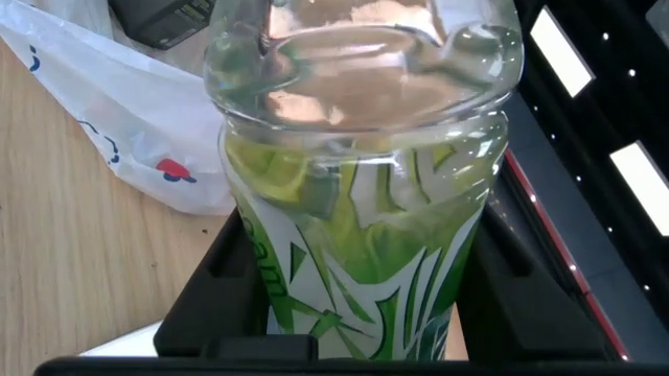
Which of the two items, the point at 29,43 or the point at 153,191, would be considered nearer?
the point at 29,43

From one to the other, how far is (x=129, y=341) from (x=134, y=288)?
0.090 ft

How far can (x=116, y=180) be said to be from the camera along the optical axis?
0.631ft

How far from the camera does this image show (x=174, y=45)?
331 millimetres

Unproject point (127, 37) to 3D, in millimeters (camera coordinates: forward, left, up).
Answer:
(273, 165, 123)

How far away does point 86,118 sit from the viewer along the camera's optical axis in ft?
0.525

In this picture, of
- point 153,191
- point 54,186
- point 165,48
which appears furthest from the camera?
point 165,48

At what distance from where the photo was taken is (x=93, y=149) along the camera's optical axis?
7.35 inches

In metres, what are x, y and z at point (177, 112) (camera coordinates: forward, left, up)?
(0.177, 0.080, 0.040)

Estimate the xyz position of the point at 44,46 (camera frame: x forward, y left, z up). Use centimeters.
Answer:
(13.9, 11.8, 5.9)

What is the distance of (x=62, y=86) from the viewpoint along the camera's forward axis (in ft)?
0.490

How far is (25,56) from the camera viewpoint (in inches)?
5.48

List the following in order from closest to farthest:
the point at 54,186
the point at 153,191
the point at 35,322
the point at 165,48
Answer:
the point at 35,322 → the point at 54,186 → the point at 153,191 → the point at 165,48

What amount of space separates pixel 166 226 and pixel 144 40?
18.1 centimetres

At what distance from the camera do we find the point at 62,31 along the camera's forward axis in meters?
0.141

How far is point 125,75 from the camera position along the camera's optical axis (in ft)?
0.523

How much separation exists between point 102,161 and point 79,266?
6.3 centimetres

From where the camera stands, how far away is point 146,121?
0.173m

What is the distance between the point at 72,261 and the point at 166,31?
0.769 feet

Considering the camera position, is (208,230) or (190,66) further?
(190,66)

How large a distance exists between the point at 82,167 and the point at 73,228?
0.035 meters

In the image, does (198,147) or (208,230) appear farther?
(208,230)

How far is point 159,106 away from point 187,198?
62mm
